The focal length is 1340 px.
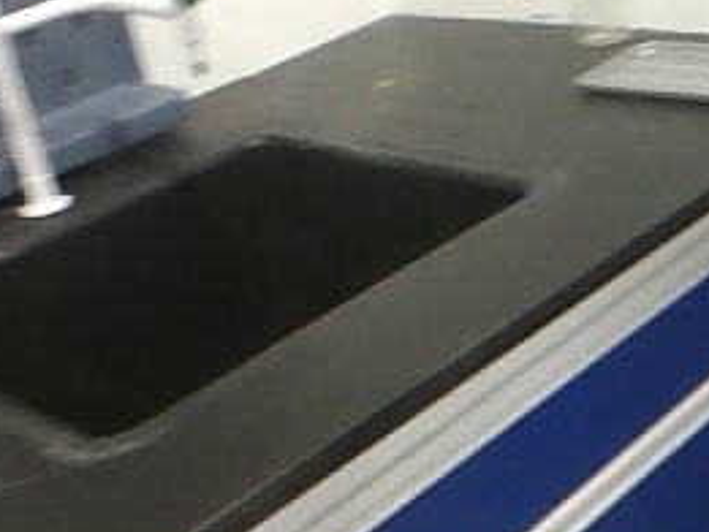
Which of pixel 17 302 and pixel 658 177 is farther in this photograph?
pixel 17 302

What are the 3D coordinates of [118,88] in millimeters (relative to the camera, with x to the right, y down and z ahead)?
(-271, -203, 1562)

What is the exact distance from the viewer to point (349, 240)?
4.764ft

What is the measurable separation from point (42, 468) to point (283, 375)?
0.593 ft

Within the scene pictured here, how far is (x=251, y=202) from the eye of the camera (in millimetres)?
1492

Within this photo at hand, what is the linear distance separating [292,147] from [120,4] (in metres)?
0.25

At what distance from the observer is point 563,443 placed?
3.679ft

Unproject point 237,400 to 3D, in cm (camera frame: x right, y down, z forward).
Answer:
(-8.3, 9.6, 94.7)

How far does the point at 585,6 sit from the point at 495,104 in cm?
21.6

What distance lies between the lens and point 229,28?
5.614 feet

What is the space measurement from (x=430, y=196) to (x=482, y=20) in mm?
524

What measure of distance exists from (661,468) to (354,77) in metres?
0.64

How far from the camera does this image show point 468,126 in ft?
4.62

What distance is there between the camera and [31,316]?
1.32 m

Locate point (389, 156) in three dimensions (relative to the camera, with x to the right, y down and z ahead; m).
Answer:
(0.036, -0.111, 1.365)

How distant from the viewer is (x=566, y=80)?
4.877 feet

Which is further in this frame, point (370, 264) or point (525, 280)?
point (370, 264)

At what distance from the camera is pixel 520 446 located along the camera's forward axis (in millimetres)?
1077

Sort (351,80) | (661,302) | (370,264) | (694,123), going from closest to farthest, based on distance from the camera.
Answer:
1. (661,302)
2. (694,123)
3. (370,264)
4. (351,80)

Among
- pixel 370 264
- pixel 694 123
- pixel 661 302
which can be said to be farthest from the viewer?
pixel 370 264

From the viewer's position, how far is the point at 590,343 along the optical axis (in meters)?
1.12

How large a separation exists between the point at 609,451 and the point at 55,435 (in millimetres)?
496

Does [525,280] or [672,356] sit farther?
[672,356]
